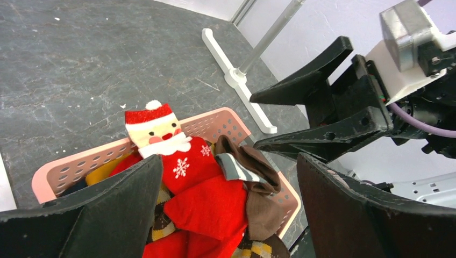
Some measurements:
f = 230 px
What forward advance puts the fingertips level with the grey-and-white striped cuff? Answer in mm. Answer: Approximately 73 millimetres.
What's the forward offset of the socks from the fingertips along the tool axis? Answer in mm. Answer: Still 47 millimetres.
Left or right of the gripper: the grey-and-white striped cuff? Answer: Hmm, right.
